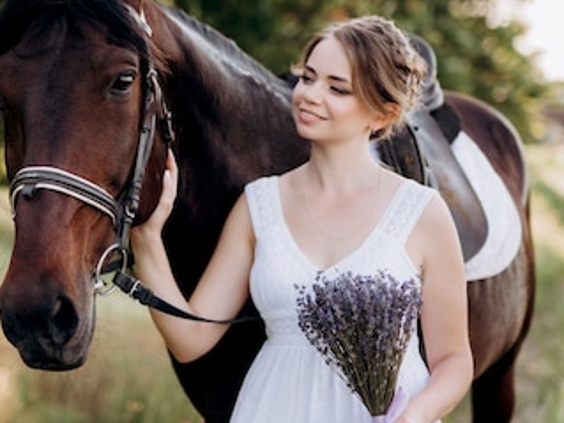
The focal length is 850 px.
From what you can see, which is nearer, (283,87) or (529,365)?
(283,87)

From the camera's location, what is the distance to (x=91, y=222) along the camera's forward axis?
6.69 ft

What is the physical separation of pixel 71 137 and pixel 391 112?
2.78 feet

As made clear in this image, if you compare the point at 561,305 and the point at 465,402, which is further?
the point at 561,305

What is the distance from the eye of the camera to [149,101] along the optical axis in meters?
2.20

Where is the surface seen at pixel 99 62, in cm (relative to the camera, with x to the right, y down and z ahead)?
(-45, -37, 204)

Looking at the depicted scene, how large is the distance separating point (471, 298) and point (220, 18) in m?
5.31

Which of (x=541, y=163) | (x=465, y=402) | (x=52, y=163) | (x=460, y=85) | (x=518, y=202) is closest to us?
(x=52, y=163)

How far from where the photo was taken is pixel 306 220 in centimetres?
227

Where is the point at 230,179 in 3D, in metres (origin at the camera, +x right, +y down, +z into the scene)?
(-0.16, -0.10, 2.64)

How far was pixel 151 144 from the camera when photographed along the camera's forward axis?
2.21 metres

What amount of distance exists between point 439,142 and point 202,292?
1766mm

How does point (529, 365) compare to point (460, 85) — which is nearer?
point (529, 365)

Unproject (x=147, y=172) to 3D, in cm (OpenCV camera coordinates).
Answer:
(-37, -11, 228)

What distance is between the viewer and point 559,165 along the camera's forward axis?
94.8 ft

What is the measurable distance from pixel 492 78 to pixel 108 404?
9508 mm

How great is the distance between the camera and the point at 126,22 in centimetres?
209

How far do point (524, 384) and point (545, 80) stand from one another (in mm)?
8264

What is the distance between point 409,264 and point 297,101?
1.67 ft

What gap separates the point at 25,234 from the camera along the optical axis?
192 centimetres

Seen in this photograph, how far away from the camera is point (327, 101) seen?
2205 millimetres

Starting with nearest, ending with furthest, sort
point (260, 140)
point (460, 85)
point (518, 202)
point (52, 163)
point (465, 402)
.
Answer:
point (52, 163) < point (260, 140) < point (518, 202) < point (465, 402) < point (460, 85)

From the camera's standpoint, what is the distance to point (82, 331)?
6.39 feet
